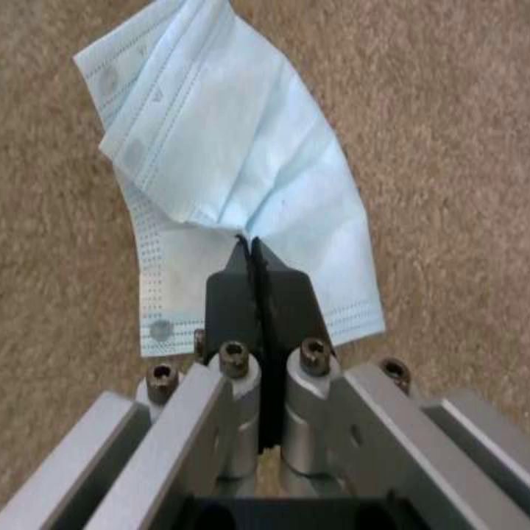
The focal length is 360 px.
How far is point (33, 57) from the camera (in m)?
0.153
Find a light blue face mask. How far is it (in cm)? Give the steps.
Position in the image: (219, 142)
Opposite edges: (125, 200), (342, 150)
Size in the image = √((342 − 125)² + (200 − 150)²) = 223 px
Actual size ≈ 9.5 cm
Depth = focal length × actual size / size in the image = 360 × 9.5 / 223 = 15.3 cm
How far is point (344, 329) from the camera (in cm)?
14.9
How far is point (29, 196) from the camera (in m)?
0.147
